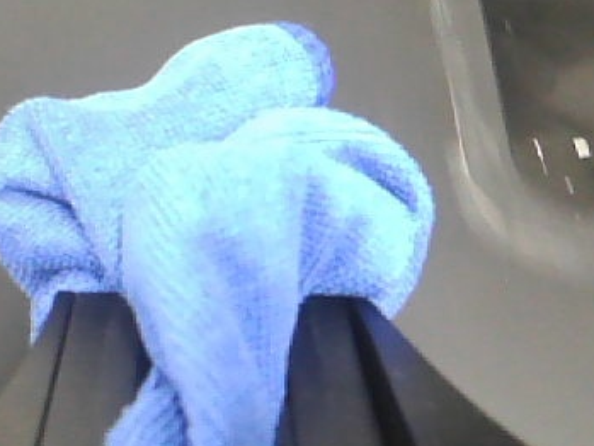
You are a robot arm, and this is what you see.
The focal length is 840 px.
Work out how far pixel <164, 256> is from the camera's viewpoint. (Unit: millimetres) 97 mm
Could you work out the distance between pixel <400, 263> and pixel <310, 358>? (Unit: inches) 0.9 in
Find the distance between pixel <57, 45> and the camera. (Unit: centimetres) 40.9 cm
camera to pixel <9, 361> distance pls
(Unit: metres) 0.337 m
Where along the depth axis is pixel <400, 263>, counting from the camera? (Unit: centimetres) 11.9 cm
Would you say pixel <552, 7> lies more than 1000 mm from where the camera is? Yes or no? no
